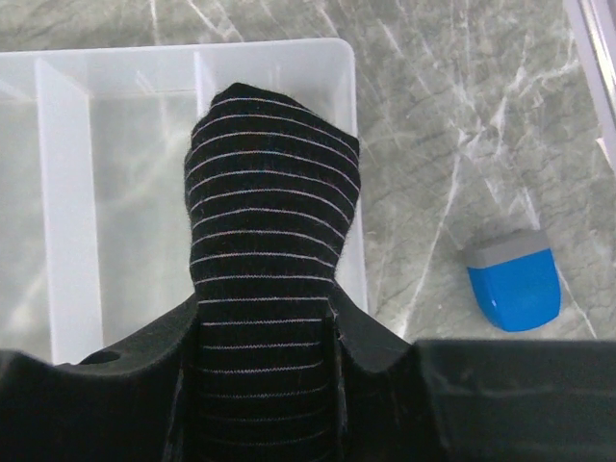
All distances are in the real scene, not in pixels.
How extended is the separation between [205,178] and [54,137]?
0.128 meters

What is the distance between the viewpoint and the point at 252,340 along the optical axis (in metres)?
0.099

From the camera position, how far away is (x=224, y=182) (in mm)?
109

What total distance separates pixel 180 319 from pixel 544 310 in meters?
0.217

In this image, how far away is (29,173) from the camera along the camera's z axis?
23.4 cm

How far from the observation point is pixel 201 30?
244 millimetres

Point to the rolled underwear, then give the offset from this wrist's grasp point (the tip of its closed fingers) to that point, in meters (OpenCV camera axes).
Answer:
(272,192), offset (0.002, -0.028, -0.041)

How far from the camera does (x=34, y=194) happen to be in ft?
0.769

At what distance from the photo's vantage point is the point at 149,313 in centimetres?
23.9

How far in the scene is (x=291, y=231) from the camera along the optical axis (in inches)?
4.27

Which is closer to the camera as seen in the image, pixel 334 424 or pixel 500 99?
pixel 334 424

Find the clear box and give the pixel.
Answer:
(118, 53)

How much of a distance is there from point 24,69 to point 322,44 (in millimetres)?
145

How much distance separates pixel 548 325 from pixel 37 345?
305 mm

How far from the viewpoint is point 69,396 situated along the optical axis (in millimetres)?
44

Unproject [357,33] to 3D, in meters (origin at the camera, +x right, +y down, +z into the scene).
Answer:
(0.030, -0.119, 0.251)

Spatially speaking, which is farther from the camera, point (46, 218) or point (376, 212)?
point (376, 212)

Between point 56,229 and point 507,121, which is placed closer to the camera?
point 56,229

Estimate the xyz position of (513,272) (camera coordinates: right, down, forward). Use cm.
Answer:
(11.4, 2.3, 23.6)
